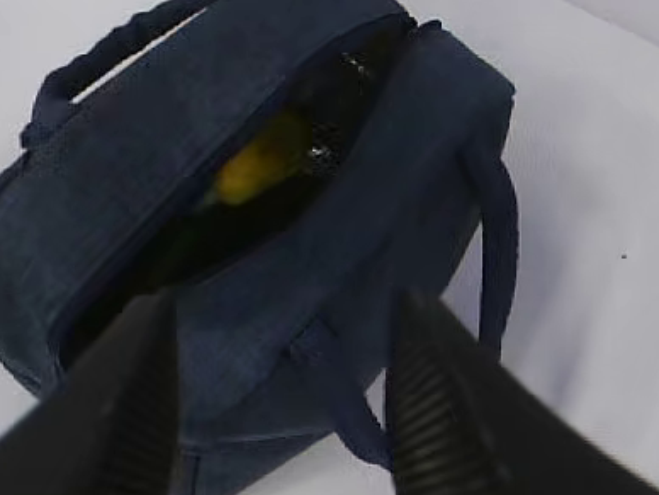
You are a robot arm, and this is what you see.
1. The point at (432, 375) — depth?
Looks like 9.7 cm.
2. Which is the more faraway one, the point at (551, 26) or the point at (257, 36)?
I'd go with the point at (551, 26).
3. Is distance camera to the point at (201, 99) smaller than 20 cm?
no
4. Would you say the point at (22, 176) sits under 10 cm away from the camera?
no
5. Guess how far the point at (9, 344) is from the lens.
About 31.7 cm.
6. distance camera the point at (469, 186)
About 35.7 cm from the camera.
